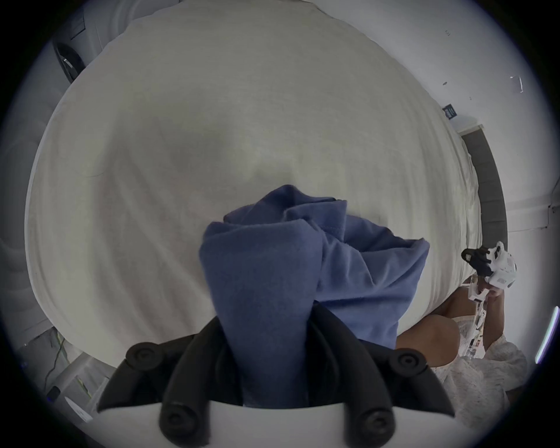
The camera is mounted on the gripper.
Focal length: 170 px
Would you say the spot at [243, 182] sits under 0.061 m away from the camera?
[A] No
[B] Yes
[A]

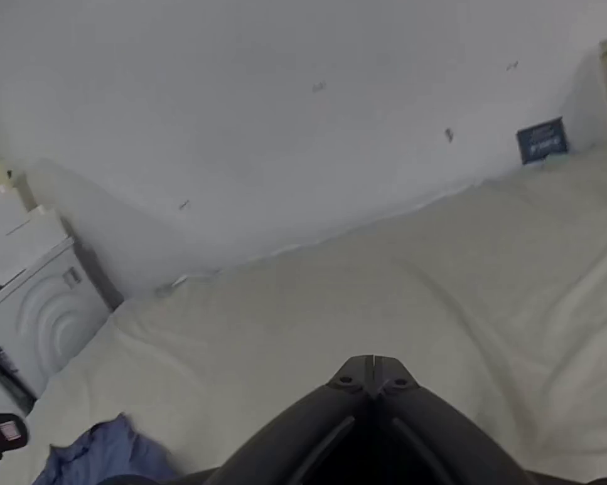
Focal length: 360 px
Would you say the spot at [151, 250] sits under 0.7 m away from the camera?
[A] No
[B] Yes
[A]

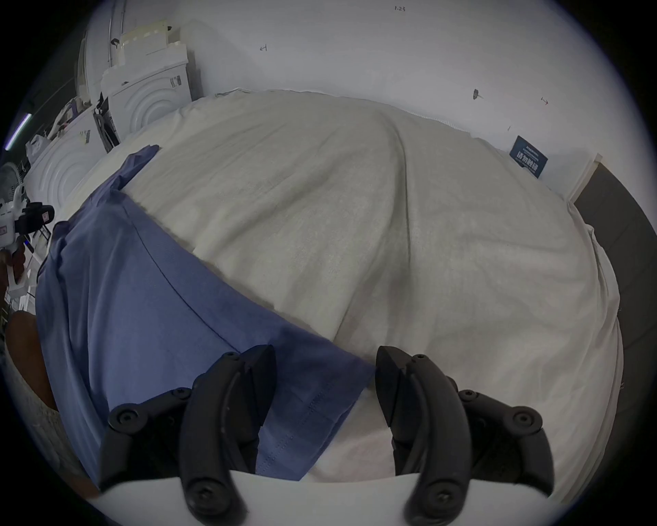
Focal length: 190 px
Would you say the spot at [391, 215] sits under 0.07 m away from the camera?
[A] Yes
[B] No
[B]

